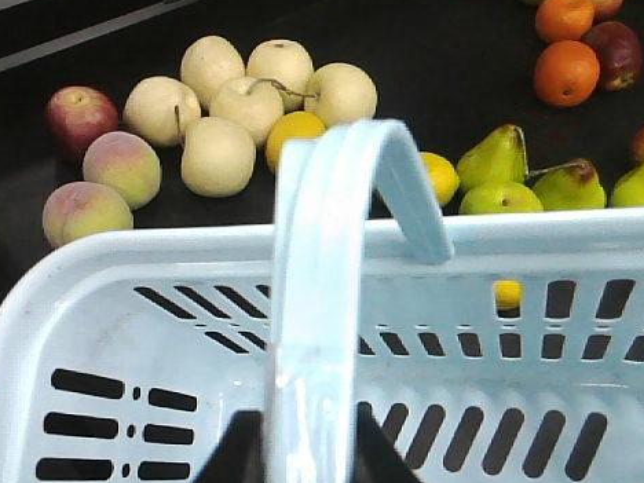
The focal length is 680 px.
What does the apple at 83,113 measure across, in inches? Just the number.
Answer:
2.7
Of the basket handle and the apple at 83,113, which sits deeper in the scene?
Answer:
apple
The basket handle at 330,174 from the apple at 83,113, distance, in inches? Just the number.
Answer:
25.3
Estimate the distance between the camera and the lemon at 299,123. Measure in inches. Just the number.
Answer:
28.2
